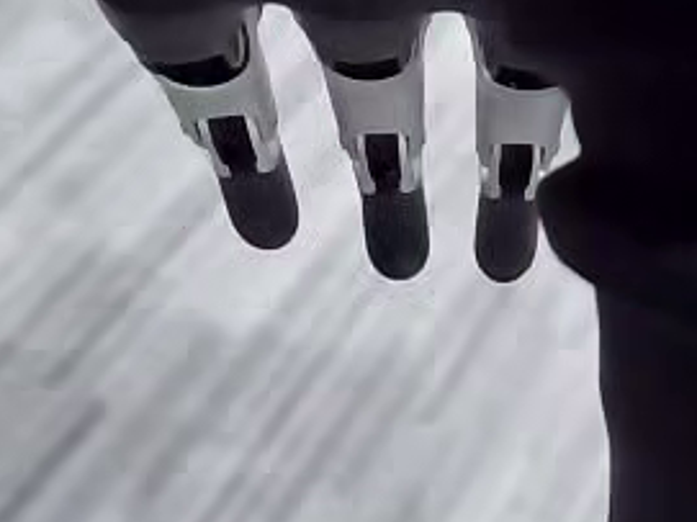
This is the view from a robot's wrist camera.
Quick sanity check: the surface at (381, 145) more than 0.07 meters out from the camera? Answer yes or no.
yes

